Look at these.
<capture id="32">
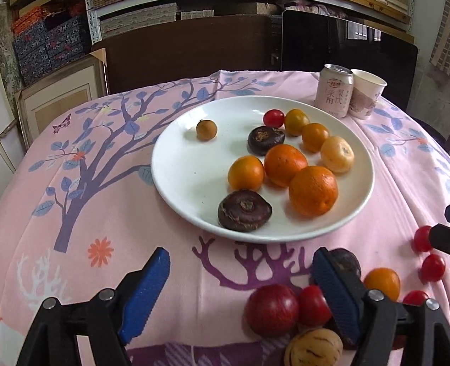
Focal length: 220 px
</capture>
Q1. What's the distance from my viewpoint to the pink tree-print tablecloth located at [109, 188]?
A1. 248 mm

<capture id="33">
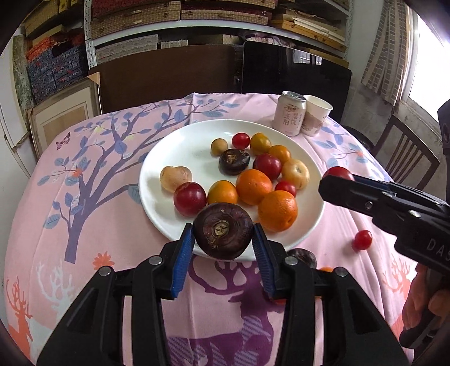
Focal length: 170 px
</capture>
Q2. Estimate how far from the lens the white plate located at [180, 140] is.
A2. 279 mm

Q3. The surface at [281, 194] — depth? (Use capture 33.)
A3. 173 mm

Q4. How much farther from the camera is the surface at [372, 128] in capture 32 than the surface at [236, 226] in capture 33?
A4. 208 mm

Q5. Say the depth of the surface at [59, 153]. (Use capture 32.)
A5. 318 mm

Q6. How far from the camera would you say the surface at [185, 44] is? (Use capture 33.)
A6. 763 mm

